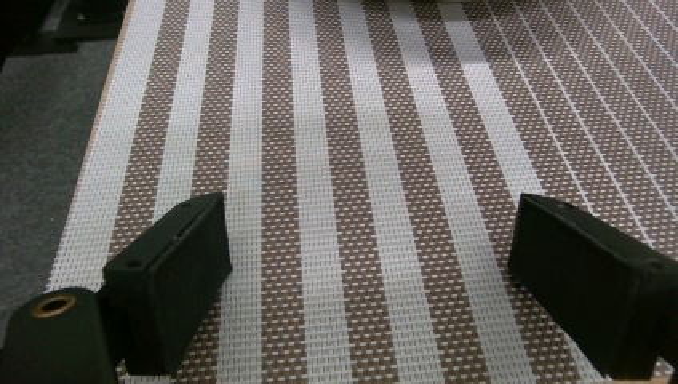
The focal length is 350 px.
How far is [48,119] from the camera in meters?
0.96

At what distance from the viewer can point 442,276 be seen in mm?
98

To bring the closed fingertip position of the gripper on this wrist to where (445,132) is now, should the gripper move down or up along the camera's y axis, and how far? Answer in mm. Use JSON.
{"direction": "up", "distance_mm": 29}

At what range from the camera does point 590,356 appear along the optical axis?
66 mm

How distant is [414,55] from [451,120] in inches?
1.41

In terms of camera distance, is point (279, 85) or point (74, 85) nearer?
point (279, 85)

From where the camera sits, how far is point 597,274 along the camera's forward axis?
64 mm

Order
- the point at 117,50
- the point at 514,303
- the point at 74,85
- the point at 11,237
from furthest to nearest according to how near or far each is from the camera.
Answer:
the point at 74,85, the point at 11,237, the point at 117,50, the point at 514,303

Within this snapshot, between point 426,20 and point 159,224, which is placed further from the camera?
point 426,20

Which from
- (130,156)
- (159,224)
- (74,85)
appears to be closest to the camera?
(159,224)

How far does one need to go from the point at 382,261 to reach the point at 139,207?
7.7 centimetres

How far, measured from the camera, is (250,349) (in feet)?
0.29

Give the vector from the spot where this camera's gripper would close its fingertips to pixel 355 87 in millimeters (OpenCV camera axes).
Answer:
(-3, -48, 20)

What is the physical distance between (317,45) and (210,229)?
98 mm

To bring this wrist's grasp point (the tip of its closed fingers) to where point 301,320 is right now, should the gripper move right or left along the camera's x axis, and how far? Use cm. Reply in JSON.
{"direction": "left", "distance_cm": 2.0}

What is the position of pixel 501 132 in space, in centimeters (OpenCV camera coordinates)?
(5.8, -2.1, 12.3)

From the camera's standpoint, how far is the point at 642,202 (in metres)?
0.11

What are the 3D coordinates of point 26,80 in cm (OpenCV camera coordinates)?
(-93.4, -33.3, 102.9)

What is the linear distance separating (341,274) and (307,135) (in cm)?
5.1

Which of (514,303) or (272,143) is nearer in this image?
(514,303)

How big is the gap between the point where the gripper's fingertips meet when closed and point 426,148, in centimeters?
3.1

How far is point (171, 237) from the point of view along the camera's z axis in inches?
2.65

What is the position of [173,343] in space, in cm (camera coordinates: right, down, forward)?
(-3.1, 2.8, 6.5)

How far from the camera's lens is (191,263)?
0.232 feet

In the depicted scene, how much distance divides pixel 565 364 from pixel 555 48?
0.403ft

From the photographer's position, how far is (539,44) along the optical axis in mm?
145

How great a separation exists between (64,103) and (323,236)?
3.972ft
